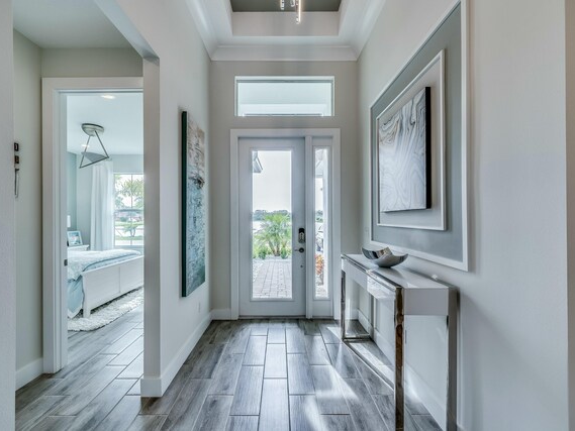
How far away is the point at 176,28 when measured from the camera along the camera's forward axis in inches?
94.6

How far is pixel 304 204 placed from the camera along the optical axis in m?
3.67

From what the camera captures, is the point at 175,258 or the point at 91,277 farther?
the point at 91,277

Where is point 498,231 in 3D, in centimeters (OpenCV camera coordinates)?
(92, 7, 131)

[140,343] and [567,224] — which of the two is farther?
[140,343]

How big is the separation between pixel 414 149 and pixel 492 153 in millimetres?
674

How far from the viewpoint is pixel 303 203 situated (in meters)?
3.68

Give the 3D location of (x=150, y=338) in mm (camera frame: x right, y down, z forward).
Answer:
(-962, 862, 2055)

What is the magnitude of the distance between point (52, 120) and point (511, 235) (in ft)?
10.5

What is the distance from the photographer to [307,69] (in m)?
3.62

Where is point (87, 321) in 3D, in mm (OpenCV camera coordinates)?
(-2403, 1274, 3513)

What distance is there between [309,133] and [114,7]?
92.9 inches

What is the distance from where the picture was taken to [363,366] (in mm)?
2463

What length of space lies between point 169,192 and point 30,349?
1.68 m

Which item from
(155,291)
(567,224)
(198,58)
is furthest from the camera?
(198,58)

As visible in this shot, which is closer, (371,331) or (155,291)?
(155,291)

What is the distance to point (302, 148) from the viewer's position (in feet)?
12.1

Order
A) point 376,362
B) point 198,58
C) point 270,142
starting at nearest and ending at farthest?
1. point 376,362
2. point 198,58
3. point 270,142

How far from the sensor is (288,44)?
3486mm

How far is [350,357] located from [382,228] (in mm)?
1181

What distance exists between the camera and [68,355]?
2.65 metres

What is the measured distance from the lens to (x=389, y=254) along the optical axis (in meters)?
2.16

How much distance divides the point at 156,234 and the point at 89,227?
6.37 m
